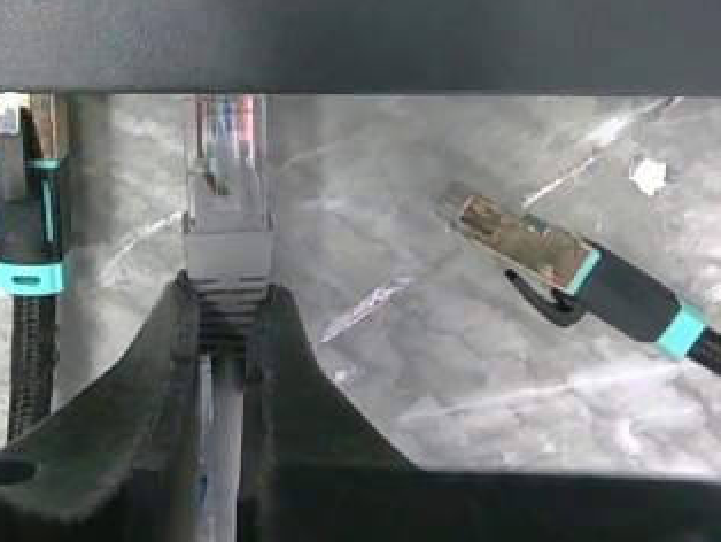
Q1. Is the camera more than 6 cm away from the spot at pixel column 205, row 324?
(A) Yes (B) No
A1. A

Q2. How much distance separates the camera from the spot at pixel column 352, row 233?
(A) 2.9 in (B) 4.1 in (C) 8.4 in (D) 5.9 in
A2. D

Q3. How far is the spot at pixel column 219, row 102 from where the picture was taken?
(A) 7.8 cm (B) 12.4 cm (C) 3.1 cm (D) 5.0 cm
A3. B

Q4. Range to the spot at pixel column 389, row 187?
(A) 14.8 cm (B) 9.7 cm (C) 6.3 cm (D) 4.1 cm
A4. A

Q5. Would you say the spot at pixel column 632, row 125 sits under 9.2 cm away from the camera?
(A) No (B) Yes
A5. A

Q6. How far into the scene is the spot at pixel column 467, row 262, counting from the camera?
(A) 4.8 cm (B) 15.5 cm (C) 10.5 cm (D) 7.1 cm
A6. B

